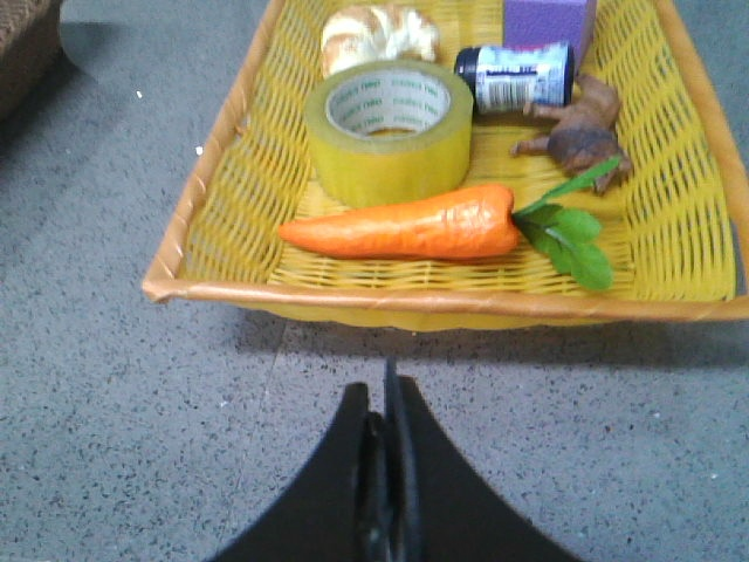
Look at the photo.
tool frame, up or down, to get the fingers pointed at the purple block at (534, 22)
up
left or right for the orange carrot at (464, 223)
right
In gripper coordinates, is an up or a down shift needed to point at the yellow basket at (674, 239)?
down
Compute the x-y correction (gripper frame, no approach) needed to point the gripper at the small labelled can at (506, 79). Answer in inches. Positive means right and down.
(3.5, -2.1)
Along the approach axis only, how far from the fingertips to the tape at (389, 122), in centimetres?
34.4
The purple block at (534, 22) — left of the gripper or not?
no
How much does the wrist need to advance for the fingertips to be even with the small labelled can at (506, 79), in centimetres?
32.2
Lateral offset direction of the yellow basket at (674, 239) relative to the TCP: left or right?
right
